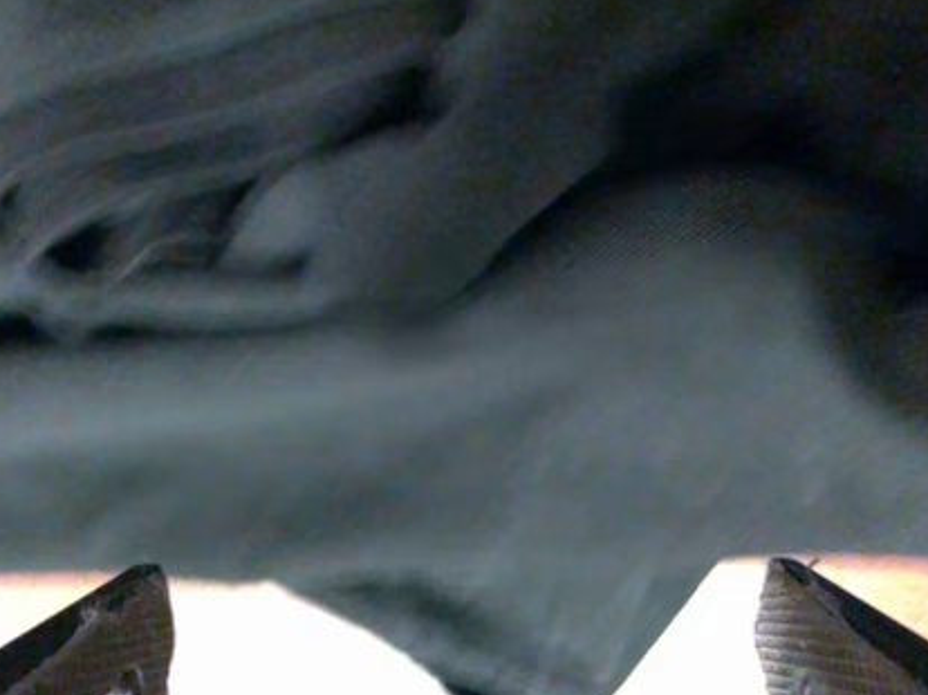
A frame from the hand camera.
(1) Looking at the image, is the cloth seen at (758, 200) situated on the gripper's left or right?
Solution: I'm going with right.
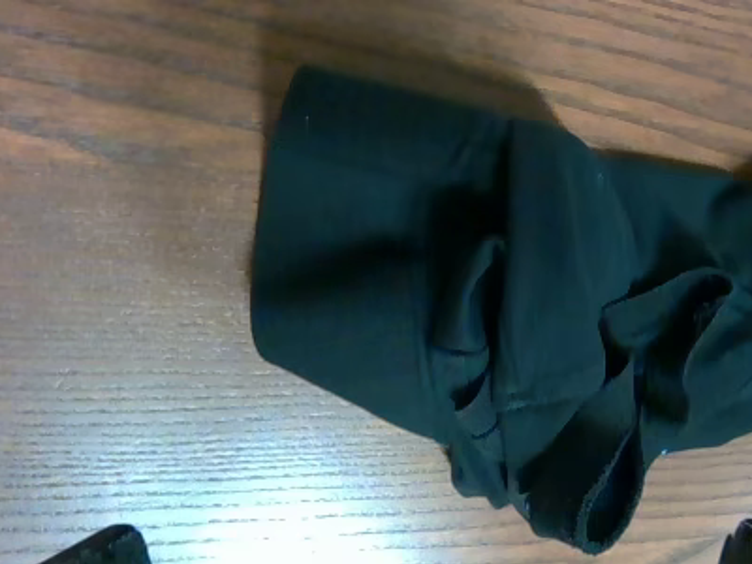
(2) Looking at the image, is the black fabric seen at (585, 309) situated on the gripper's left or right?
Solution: I'm going with right.
